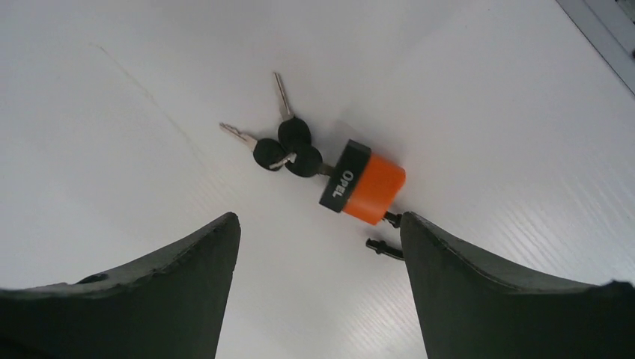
1. Tell me the depth offset from pixel column 69, row 119 to pixel column 4, row 202. Report lengths in inches. A rough figure will do.
2 inches.
2. Give me the range from the camera to pixel column 334, row 241. Report lengths in inches. A rough figure will do.
10 inches.
3. Would you say pixel column 406, row 76 or pixel column 19, row 25 is farther from the camera?
Pixel column 19, row 25.
4. Find the distance between pixel column 25, row 63 and the camera. Report lengths in inches. A rough figure will do.
10 inches.
